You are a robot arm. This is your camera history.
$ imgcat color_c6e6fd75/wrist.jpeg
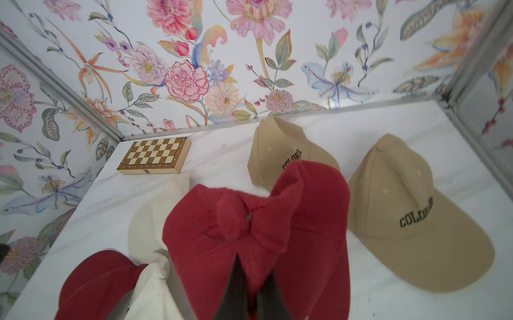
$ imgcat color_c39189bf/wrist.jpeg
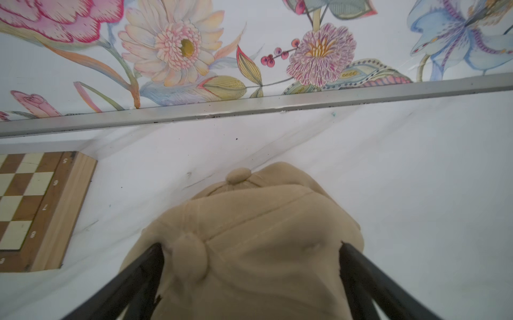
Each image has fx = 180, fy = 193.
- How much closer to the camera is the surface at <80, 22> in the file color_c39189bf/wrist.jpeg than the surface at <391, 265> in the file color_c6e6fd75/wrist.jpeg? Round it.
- 0.12 m
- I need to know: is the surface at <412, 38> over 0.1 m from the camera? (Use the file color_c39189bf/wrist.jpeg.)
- yes
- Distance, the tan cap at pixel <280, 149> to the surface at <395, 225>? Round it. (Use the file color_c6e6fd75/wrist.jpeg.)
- 0.25 m
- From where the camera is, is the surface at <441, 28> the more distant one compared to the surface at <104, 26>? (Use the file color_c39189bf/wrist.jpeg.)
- yes
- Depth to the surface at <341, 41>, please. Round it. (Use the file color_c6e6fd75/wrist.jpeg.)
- 0.46 m
